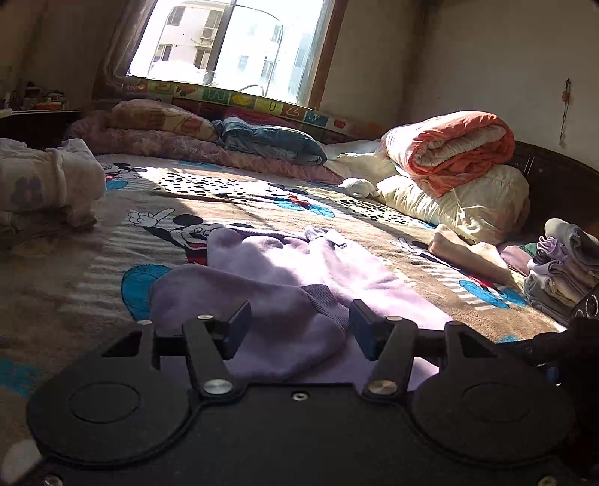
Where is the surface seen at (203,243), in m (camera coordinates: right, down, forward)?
(-0.151, 0.005, 0.417)

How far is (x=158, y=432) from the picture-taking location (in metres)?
0.04

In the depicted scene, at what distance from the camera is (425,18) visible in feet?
5.41

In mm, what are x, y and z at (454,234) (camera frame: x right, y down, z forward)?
(482, -18, 788)

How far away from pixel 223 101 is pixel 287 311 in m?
1.63

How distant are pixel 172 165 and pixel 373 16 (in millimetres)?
1882

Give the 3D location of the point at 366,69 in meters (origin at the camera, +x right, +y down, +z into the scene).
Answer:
(0.485, -1.281, 1.767)

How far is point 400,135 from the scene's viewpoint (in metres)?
1.19

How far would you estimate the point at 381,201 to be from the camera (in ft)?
4.22

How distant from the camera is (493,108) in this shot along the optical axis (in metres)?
1.25

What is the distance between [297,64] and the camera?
168.6 centimetres

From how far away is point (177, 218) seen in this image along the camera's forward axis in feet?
1.62

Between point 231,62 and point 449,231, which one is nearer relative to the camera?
point 449,231

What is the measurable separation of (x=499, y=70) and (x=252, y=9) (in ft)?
5.50

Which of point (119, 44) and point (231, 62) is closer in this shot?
point (119, 44)

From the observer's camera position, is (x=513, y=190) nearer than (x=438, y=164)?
Yes

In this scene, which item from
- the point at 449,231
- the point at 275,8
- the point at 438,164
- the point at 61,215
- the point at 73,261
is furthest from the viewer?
the point at 275,8

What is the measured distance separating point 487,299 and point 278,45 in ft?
6.30

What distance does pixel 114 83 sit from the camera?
1.17 meters

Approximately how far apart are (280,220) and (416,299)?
1.190 feet

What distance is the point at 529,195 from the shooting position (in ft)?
3.25

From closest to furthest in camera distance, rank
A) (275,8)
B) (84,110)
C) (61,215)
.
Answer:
(61,215) < (84,110) < (275,8)

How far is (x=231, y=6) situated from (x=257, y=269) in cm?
196.7
